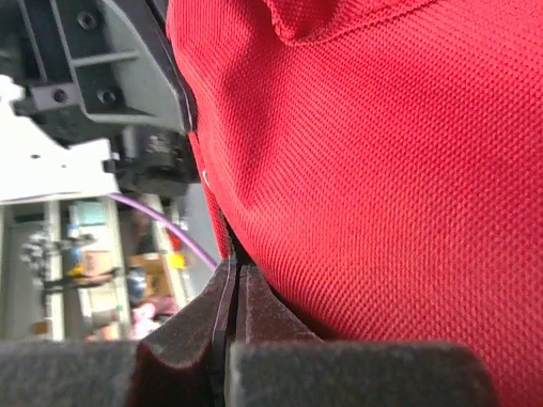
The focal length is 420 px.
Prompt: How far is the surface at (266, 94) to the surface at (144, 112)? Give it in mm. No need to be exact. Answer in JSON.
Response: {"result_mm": 59}

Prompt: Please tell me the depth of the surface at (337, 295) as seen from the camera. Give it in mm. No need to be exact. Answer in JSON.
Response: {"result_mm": 98}

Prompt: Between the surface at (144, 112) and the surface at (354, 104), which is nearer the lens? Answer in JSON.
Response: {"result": "surface at (354, 104)"}

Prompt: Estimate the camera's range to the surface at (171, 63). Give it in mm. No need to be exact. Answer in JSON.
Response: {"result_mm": 122}

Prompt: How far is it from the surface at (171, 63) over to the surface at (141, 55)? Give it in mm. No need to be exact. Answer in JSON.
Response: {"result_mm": 20}

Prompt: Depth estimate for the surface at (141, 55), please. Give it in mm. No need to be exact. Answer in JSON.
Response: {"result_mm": 136}

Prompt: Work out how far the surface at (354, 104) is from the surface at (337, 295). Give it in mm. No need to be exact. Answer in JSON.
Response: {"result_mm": 45}

